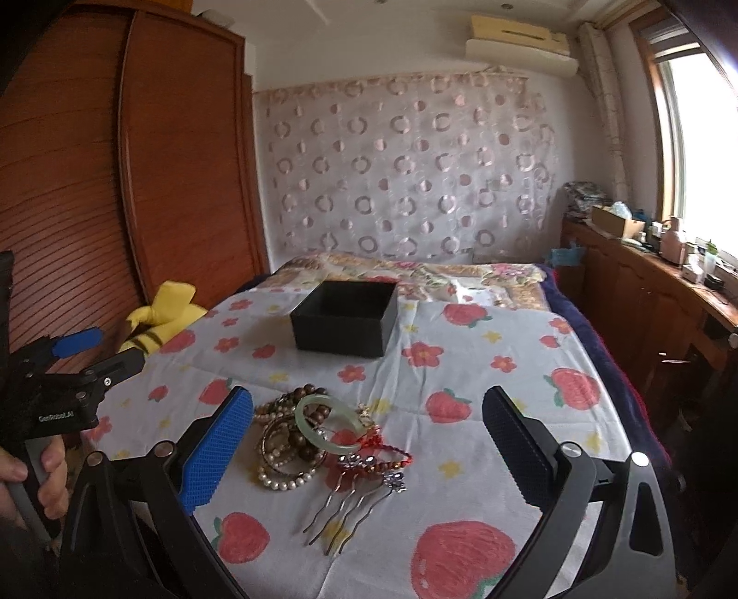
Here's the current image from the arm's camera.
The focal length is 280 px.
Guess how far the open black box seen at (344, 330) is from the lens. 0.36 m.
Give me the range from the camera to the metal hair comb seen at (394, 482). 0.20 m.
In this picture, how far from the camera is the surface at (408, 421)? 0.27 m.
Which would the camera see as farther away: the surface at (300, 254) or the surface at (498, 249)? The surface at (300, 254).
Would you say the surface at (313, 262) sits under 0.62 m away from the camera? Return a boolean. False
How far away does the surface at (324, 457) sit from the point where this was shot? 0.23 m.
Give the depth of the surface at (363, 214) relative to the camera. 2.14 m.
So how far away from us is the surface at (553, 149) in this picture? 1.54 m.
